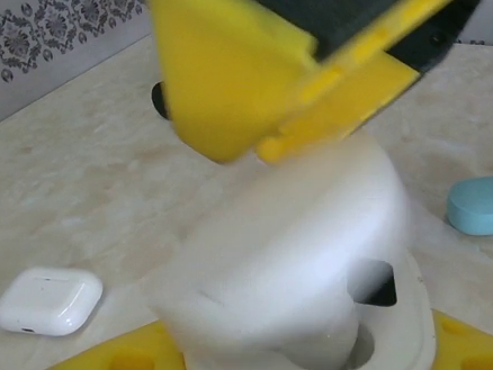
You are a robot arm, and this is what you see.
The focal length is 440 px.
Suppose a robot must pull the pale blue charging case located at [486, 205], not push it, so it lines up with the image centre. Which side of the pale blue charging case located at [486, 205] should the gripper hold, right or left? left
From which side should air be blown at the pale blue charging case located at [486, 205] to move it toward the photo's middle, right or left? right
Is it true that the white charging case located at [46, 300] is anywhere but the left half of the image? no
